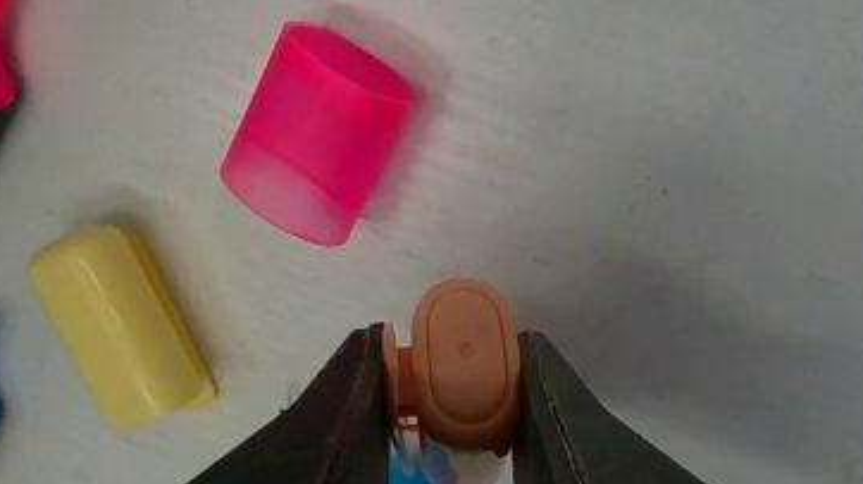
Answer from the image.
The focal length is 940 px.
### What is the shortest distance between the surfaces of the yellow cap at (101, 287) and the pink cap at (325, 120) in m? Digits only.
0.033

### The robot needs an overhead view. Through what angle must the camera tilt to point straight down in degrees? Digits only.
31

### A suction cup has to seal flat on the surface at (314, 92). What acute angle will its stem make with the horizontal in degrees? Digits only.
86

